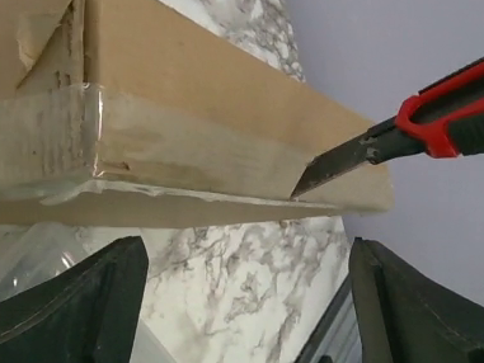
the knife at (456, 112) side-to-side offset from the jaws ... 6.6 centimeters right
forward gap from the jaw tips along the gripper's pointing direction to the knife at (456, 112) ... 3.7 centimeters
